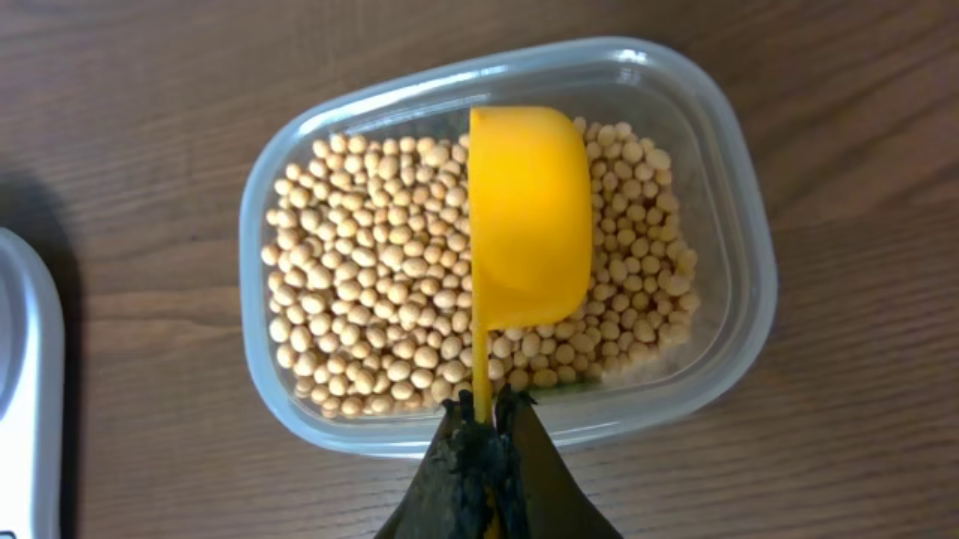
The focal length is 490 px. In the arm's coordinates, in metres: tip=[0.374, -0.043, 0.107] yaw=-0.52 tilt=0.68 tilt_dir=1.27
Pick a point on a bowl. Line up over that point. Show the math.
Bowl: pixel (615, 80)
Going straight down, the gripper lands at: (525, 412)
Offset right in the image ≈ 0.037 m
Offset up in the image ≈ 0.106 m
Image right, in the arm's axes = (cos(yaw), sin(yaw)) = (cos(-0.52), sin(-0.52)) = (0.868, -0.497)
Image up, in the arm's axes = (-sin(yaw), cos(yaw)) = (0.497, 0.868)
Move = offset right · image right + offset up · image up = 0.037 · (0.868, -0.497) + 0.106 · (0.497, 0.868) = (0.085, 0.074) m
Target = tip + move = (0.374, -0.043) + (0.085, 0.074) = (0.459, 0.031) m
Distance to move = √(0.085² + 0.074²) = 0.113 m
Lined up to begin with (within 0.02 m)? 0.113 ≥ 0.02, so no
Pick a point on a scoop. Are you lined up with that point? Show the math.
Scoop: pixel (531, 210)
Going straight down, the gripper lands at: (525, 412)
Offset right in the image ≈ 0.012 m
Offset up in the image ≈ 0.048 m
Image right, in the arm's axes = (cos(yaw), sin(yaw)) = (cos(-0.52), sin(-0.52)) = (0.868, -0.497)
Image up, in the arm's axes = (-sin(yaw), cos(yaw)) = (0.497, 0.868)
Move = offset right · image right + offset up · image up = 0.012 · (0.868, -0.497) + 0.048 · (0.497, 0.868) = (0.034, 0.036) m
Target = tip + move = (0.374, -0.043) + (0.034, 0.036) = (0.408, -0.007) m
Distance to move = √(0.034² + 0.036²) = 0.050 m
Lined up (within 0.02 m)? 0.050 ≥ 0.02, so no
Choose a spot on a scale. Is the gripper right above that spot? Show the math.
Scale: pixel (32, 313)
Going straight down, the gripper lands at: (525, 412)
Offset right in the image ≈ -0.239 m
Offset up in the image ≈ 0.044 m
Image right, in the arm's axes = (cos(yaw), sin(yaw)) = (cos(-0.52), sin(-0.52)) = (0.868, -0.497)
Image up, in the arm's axes = (-sin(yaw), cos(yaw)) = (0.497, 0.868)
Move = offset right · image right + offset up · image up = -0.239 · (0.868, -0.497) + 0.044 · (0.497, 0.868) = (-0.186, 0.157) m
Target = tip + move = (0.374, -0.043) + (-0.186, 0.157) = (0.188, 0.114) m
Distance to move = √((-0.186)² + 0.157²) = 0.243 m
Lined up (within 0.02 m)? 0.243 ≥ 0.02, so no
